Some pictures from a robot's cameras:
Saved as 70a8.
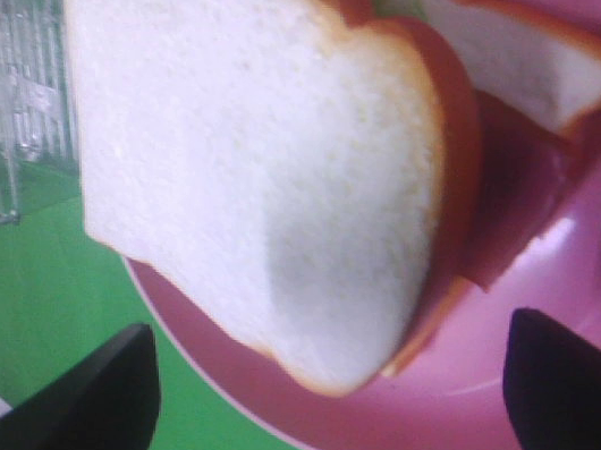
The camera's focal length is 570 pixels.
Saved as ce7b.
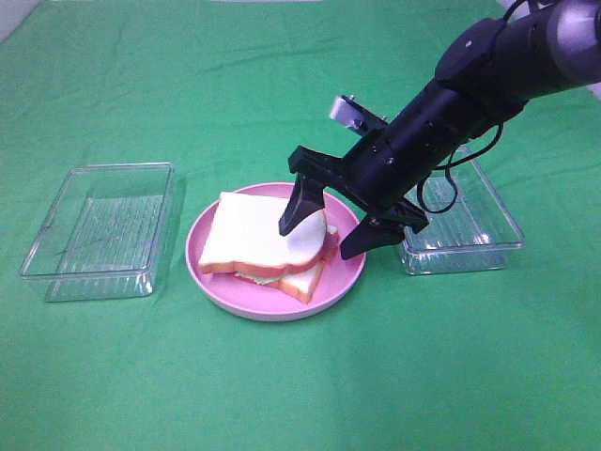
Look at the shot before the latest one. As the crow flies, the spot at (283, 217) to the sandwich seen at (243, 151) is 0.7 in.
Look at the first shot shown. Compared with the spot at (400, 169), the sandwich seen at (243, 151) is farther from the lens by 1.0 in.
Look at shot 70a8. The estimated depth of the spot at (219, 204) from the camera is 5.9 in.
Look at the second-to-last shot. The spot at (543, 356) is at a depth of 3.9 in.
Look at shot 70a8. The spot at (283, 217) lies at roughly 5.3 in from the camera.
